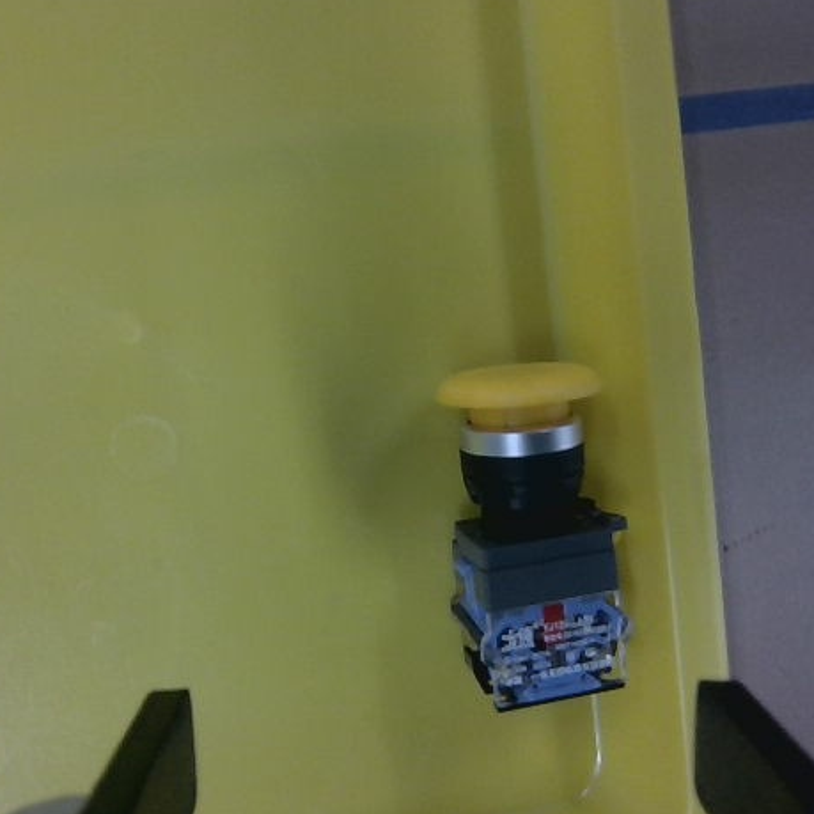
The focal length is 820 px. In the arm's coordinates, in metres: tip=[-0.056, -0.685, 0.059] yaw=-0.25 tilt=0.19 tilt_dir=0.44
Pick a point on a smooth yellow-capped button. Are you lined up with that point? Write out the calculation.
Smooth yellow-capped button: at (525, 396)
Spot straight below the gripper: (394, 631)
Error right in the picture: about 0.025 m
Error up in the picture: about 0.059 m
Picture right, in the arm's axes = (cos(yaw), sin(yaw)) = (cos(-0.25), sin(-0.25)) = (0.969, -0.247)
Picture up, in the arm's axes = (-sin(yaw), cos(yaw)) = (0.247, 0.969)
Move = error right * picture right + error up * picture up = 0.025 * (0.969, -0.247) + 0.059 * (0.247, 0.969) = (0.039, 0.051) m
Goal = tip + move = (-0.056, -0.685) + (0.039, 0.051) = (-0.017, -0.634) m
Length of the move = sqrt(0.039^2 + 0.051^2) = 0.064 m
Lined up (within 0.02 m)? 0.064 >= 0.02, so no
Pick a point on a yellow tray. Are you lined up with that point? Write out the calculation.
Yellow tray: at (158, 247)
Spot straight below the gripper: (394, 631)
Error right in the picture: about -0.057 m
Error up in the picture: about 0.097 m
Picture right, in the arm's axes = (cos(yaw), sin(yaw)) = (cos(-0.25), sin(-0.25)) = (0.969, -0.247)
Picture up, in the arm's axes = (-sin(yaw), cos(yaw)) = (0.247, 0.969)
Move = error right * picture right + error up * picture up = -0.057 * (0.969, -0.247) + 0.097 * (0.247, 0.969) = (-0.031, 0.108) m
Goal = tip + move = (-0.056, -0.685) + (-0.031, 0.108) = (-0.087, -0.577) m
Length of the move = sqrt((-0.031)^2 + 0.108^2) = 0.112 m
Lined up (within 0.02 m)? 0.112 >= 0.02, so no
